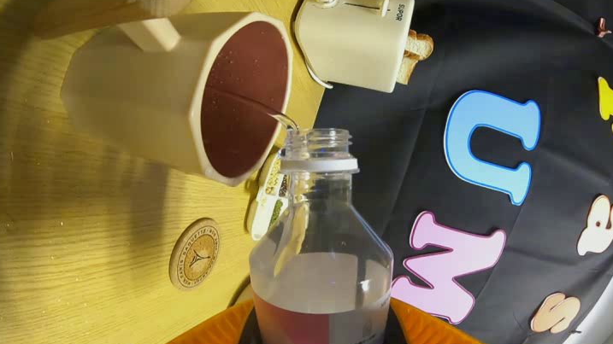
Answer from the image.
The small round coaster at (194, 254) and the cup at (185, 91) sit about 23 centimetres from each other.
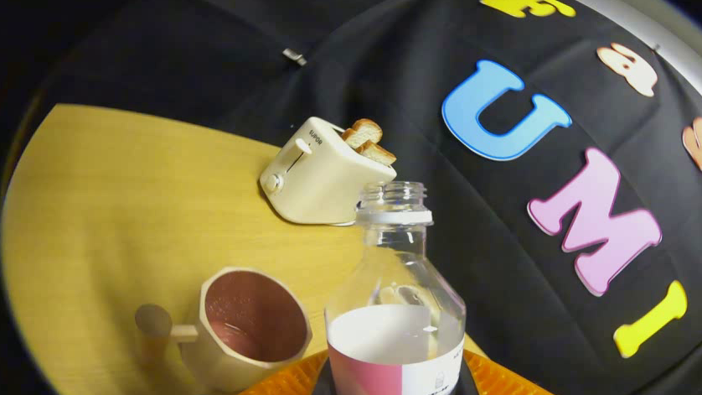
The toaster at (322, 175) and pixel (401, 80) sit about 60 centimetres from each other.
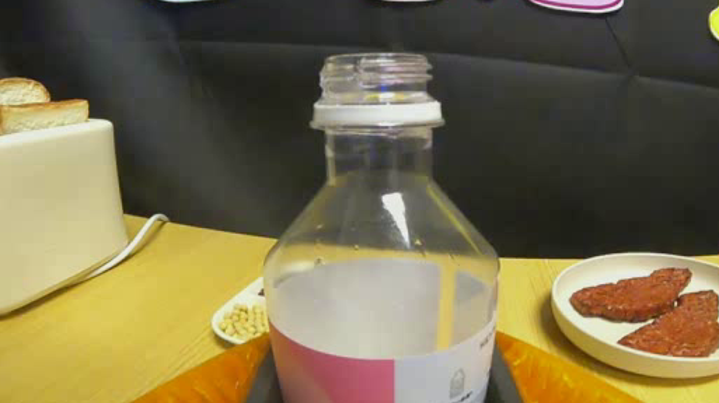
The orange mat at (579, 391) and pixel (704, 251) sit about 66 centimetres from each other.
